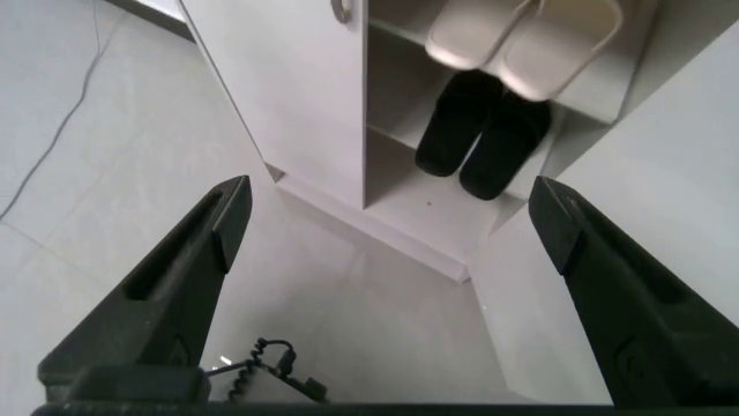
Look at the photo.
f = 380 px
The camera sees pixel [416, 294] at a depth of 0.99m.
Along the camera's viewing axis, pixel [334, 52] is 0.42m out.
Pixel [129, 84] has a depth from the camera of 1.22m.
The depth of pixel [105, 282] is 1.04m.
